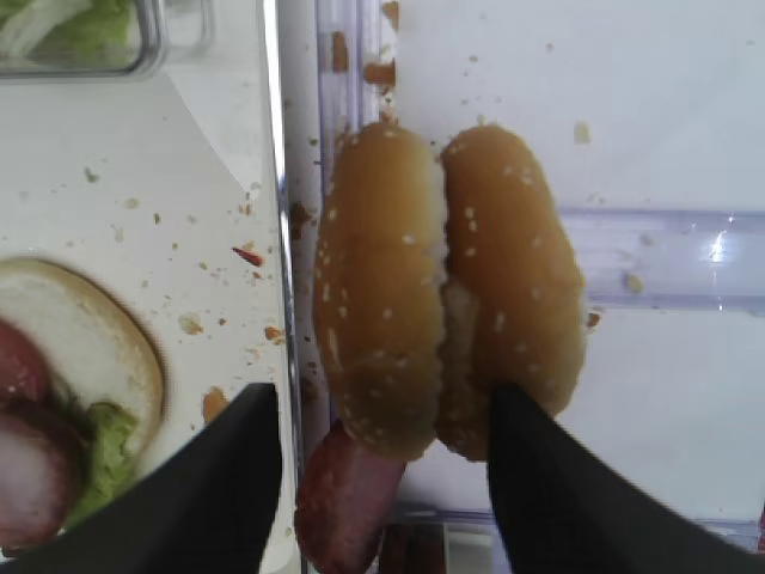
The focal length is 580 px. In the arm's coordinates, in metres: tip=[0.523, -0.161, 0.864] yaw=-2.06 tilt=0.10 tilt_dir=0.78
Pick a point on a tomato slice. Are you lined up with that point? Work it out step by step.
Tomato slice: at (25, 379)
Where the gripper would land: (387, 416)
Offset right in the picture ≈ -0.128 m
Offset up in the picture ≈ -0.033 m (measured in the arm's xy plane; from this camera angle, the point appears above the landing spot)
Picture right, in the arm's axes = (cos(yaw), sin(yaw)) = (cos(-2.06), sin(-2.06)) = (-0.470, -0.883)
Picture up, in the arm's axes = (-sin(yaw), cos(yaw)) = (0.883, -0.470)
Move = offset right × picture right + offset up × picture up = -0.128 × (-0.470, -0.883) + (-0.033) × (0.883, -0.470) = (0.031, 0.129) m
Target = tip + move = (0.523, -0.161) + (0.031, 0.129) = (0.554, -0.032) m
Distance to move = √(0.031² + 0.129²) = 0.133 m
Lined up (within 0.02 m)? 0.133 ≥ 0.02, so no
